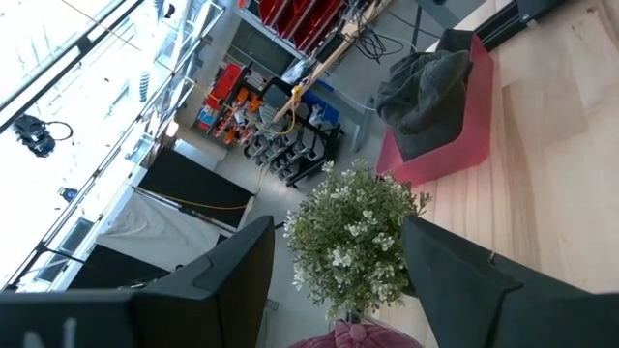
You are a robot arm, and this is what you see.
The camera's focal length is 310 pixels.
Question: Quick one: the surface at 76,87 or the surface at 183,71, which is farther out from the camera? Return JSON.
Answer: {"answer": "surface at 183,71"}

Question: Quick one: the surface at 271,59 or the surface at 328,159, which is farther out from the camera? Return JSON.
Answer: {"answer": "surface at 271,59"}

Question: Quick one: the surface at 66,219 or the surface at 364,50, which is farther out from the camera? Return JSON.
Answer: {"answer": "surface at 66,219"}

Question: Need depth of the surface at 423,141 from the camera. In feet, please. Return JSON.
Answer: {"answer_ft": 1.7}

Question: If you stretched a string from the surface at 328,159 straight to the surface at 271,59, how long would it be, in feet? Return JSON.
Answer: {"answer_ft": 8.4}

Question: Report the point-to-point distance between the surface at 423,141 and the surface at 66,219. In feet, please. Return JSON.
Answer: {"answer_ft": 15.8}

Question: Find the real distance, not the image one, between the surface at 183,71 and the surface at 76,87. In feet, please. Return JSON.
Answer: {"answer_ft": 5.0}

